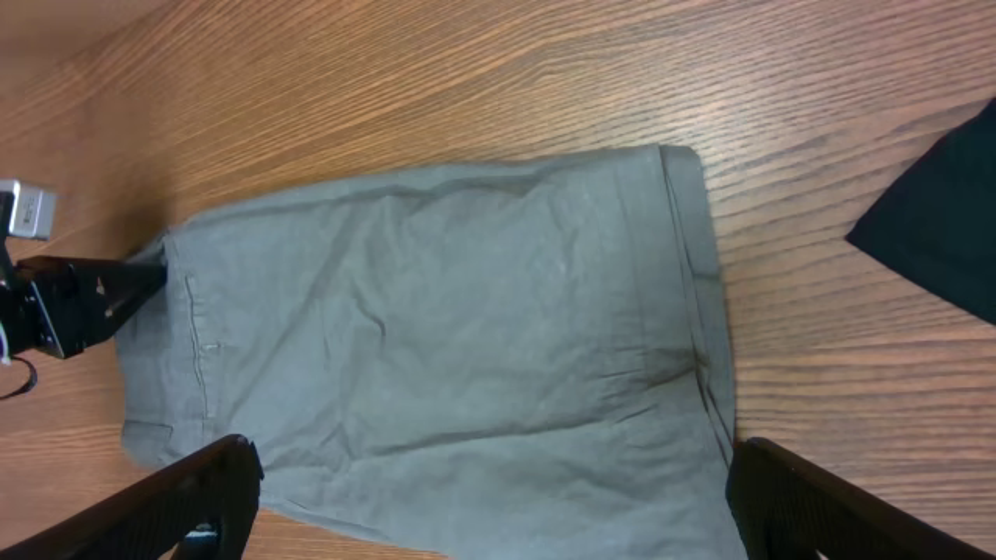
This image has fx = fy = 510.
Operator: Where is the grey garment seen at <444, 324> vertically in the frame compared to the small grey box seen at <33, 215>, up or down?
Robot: down
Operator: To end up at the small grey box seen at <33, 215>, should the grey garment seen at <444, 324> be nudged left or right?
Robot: left
